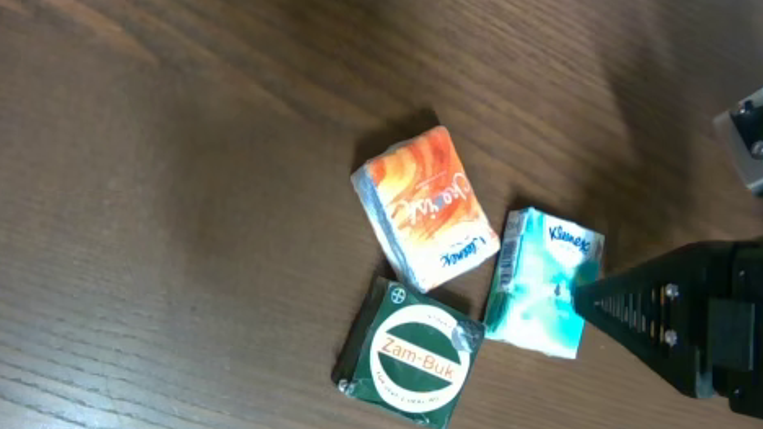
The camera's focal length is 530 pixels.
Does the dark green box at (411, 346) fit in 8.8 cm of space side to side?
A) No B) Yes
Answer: B) Yes
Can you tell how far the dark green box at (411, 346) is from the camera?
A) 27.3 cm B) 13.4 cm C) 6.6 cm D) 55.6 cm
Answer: A) 27.3 cm
